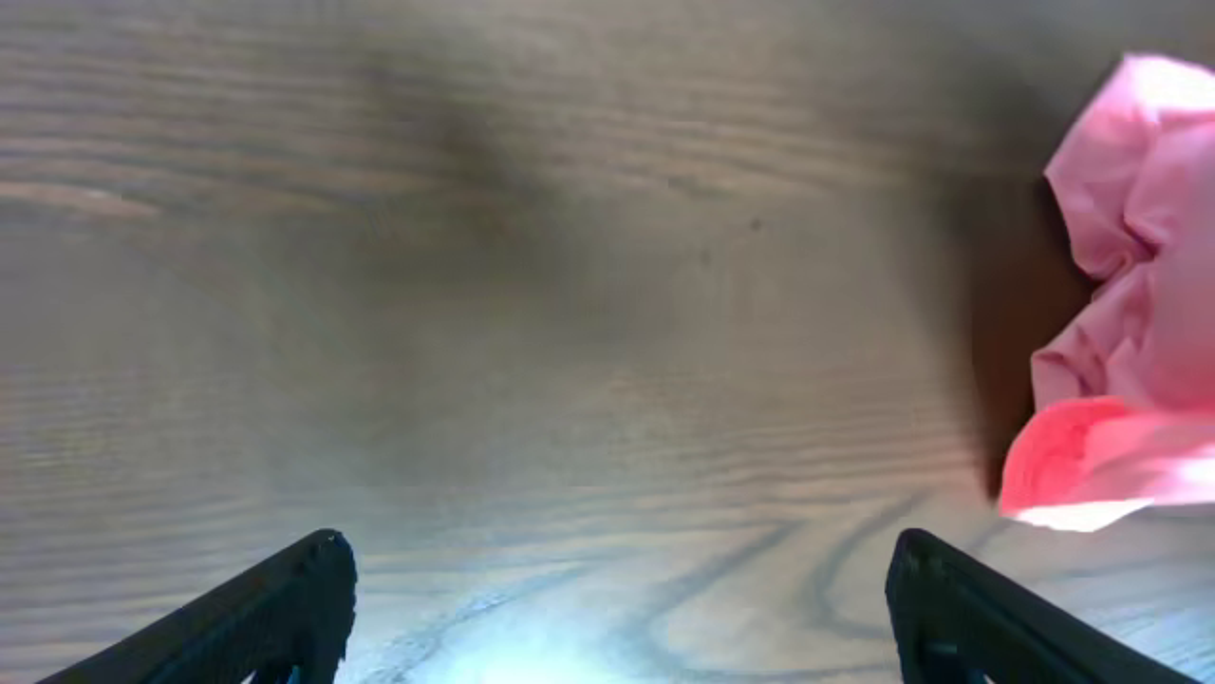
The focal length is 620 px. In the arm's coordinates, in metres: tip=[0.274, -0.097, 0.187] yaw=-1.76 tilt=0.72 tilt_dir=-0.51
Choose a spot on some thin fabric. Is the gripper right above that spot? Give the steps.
Thin fabric: pixel (1111, 456)
Going straight down, the gripper lands at: (490, 508)
Error right in the picture ~ 0.295 m
Error up in the picture ~ 0.027 m
Picture right, in the arm's axes = (cos(yaw), sin(yaw)) = (cos(-1.76), sin(-1.76)) = (-0.188, -0.982)
Picture up, in the arm's axes = (-sin(yaw), cos(yaw)) = (0.982, -0.188)
Move = error right * picture right + error up * picture up = 0.295 * (-0.188, -0.982) + 0.027 * (0.982, -0.188) = (-0.029, -0.295) m
New position = tip + move = (0.274, -0.097) + (-0.029, -0.295) = (0.245, -0.392) m
Distance to move = sqrt((-0.029)**2 + (-0.295)**2) = 0.296 m
Lined up (within 0.02 m)? 0.296 >= 0.02, so no
